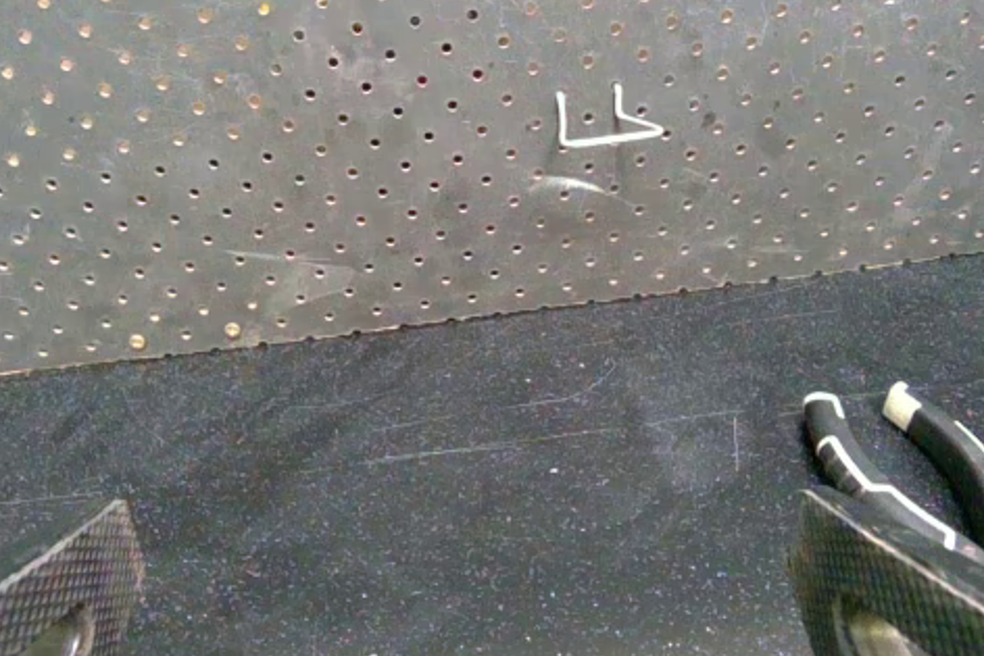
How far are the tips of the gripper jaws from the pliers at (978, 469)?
Roughly 24.6 centimeters

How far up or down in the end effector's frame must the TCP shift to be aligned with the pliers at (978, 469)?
Down: 9.4 centimeters

